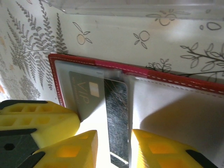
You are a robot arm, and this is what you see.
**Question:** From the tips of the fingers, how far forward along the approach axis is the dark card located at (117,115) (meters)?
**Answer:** 0.015 m

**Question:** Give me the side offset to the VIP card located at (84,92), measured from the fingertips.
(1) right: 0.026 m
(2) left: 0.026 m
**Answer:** (2)

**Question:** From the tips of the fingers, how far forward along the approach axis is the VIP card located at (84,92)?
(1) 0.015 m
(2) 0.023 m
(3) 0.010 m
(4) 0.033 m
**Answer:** (4)

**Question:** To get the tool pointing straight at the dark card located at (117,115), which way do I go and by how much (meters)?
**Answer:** right: 0.002 m and up: 0.006 m

